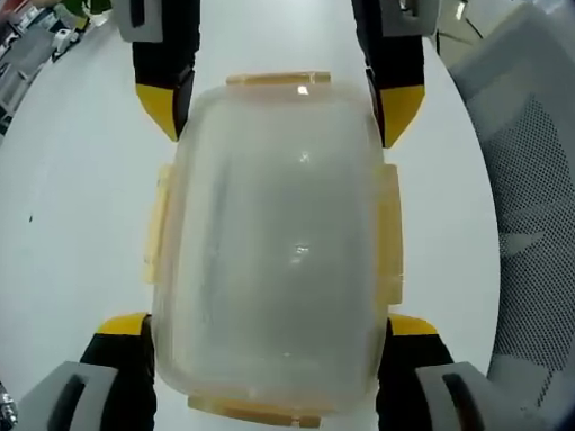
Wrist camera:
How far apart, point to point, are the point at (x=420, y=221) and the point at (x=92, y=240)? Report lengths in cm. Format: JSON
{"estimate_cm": 30.7}
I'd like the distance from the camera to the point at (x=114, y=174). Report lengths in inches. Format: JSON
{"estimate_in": 8.0}
